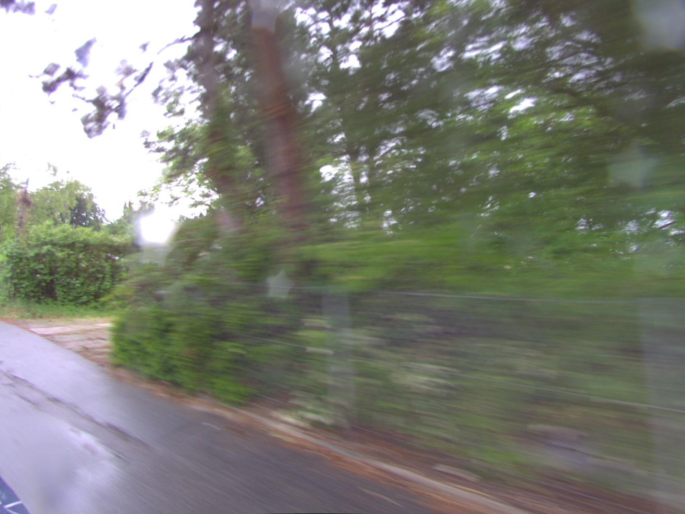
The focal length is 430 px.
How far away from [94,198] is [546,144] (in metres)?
22.7

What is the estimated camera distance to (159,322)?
11865mm

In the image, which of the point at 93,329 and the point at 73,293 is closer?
the point at 93,329

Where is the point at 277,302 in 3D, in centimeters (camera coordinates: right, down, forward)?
(-75, 50, 484)

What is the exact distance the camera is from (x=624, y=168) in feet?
8.46

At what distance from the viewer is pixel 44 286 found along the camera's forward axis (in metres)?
12.9

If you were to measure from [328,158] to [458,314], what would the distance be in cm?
177

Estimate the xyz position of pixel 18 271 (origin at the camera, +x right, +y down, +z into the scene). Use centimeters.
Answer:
(-994, 43, 1253)

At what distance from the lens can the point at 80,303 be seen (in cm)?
1368

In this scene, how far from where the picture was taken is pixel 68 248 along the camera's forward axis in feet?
45.0

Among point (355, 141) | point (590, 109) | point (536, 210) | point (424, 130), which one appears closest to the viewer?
point (424, 130)

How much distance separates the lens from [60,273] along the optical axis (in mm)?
13292

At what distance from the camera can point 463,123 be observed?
232cm

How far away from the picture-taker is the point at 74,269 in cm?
1383

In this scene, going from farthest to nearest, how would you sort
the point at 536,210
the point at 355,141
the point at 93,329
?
the point at 93,329 > the point at 536,210 > the point at 355,141

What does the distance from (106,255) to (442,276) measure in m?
14.8

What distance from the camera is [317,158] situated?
3.84 metres

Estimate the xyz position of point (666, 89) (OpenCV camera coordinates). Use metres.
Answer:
(1.55, -0.78, 2.15)

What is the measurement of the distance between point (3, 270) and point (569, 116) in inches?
622

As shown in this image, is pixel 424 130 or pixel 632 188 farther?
pixel 632 188

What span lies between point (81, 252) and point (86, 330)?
5.91 metres

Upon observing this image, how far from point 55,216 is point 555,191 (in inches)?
994
